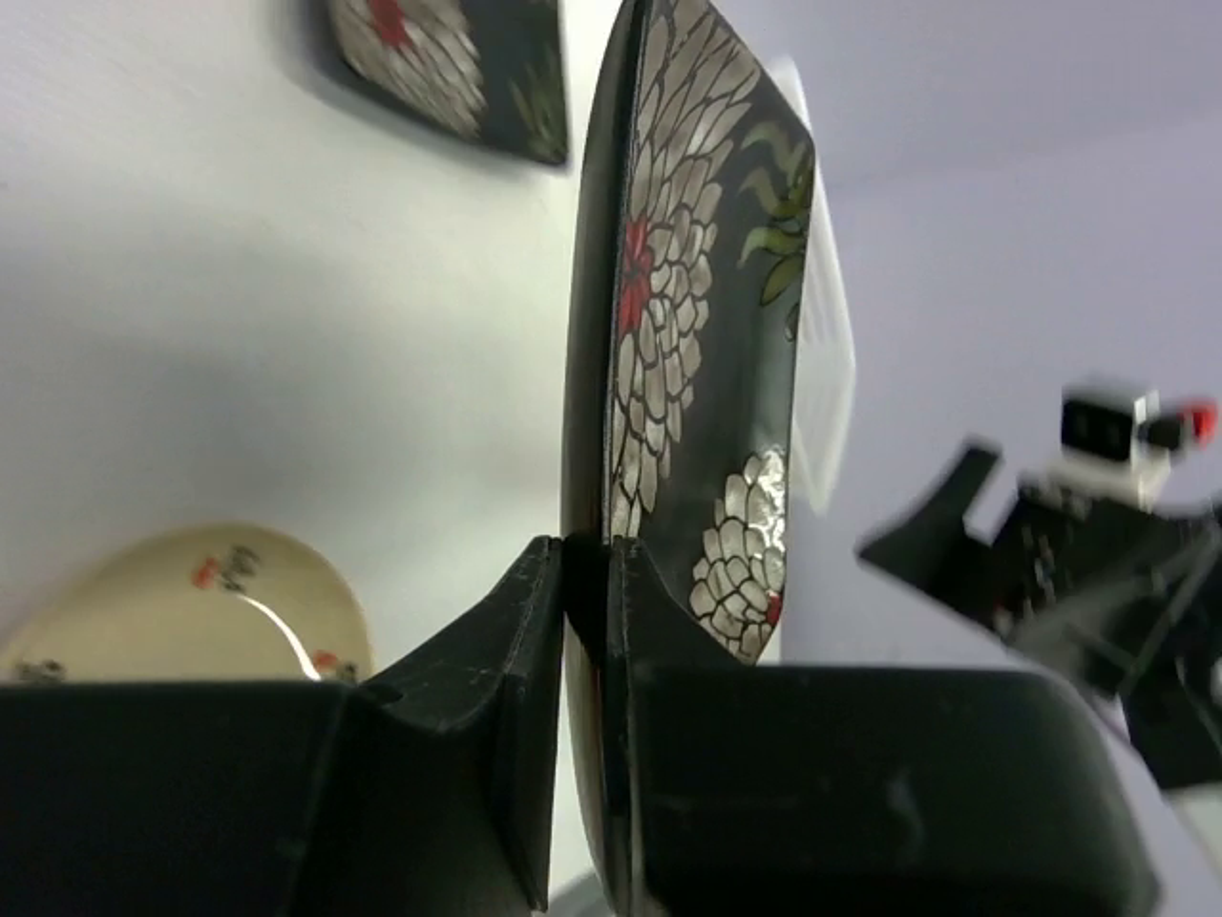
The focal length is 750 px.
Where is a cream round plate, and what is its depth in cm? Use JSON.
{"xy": [218, 600], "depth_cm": 27.6}
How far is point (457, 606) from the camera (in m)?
0.398
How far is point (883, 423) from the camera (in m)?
0.892
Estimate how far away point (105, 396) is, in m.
0.249
